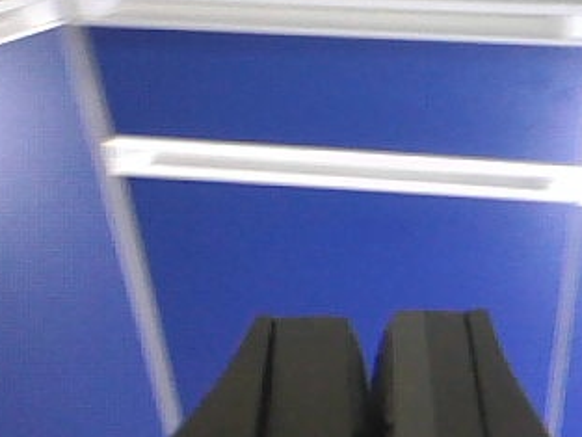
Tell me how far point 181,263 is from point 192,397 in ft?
0.663

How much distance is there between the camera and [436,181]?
0.720 m

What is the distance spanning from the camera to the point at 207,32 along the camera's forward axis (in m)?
0.680

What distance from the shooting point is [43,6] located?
0.666 meters

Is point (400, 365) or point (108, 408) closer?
point (400, 365)

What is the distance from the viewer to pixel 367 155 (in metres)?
0.721

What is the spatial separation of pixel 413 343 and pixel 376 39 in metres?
0.565

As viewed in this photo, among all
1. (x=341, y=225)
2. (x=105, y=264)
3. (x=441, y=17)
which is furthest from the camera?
(x=105, y=264)

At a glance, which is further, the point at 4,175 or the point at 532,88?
the point at 4,175

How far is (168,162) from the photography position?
2.528ft

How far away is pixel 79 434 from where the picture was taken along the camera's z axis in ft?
2.978

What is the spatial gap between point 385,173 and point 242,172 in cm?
12.0

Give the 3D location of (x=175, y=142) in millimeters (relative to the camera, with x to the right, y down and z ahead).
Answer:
(-94, -63, 757)

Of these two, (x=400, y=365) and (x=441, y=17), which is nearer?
(x=400, y=365)

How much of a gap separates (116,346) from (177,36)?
33.0 cm

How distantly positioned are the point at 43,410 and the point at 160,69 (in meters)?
0.344

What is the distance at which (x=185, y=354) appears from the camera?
93.2cm

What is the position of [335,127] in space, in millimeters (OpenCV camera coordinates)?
(35, -71, 711)

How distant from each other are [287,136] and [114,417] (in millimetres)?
366

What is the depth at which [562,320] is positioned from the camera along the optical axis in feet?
2.610

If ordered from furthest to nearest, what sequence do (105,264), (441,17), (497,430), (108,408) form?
(108,408)
(105,264)
(441,17)
(497,430)

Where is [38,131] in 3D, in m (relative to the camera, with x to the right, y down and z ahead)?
(-0.193, -0.068, 0.719)

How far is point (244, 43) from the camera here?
679 mm
